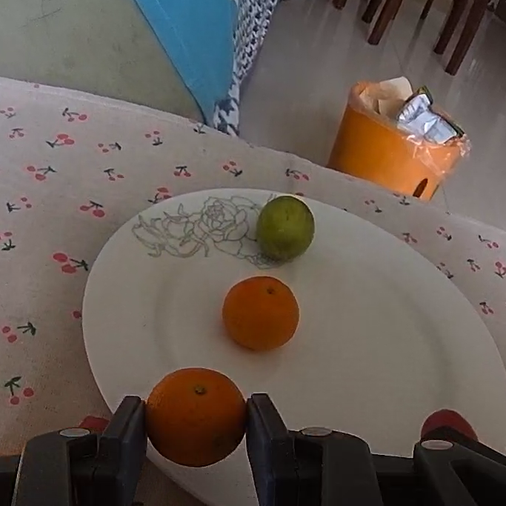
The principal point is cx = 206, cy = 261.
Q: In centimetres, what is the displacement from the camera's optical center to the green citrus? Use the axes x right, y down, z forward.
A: (4.1, -2.4, 26.9)
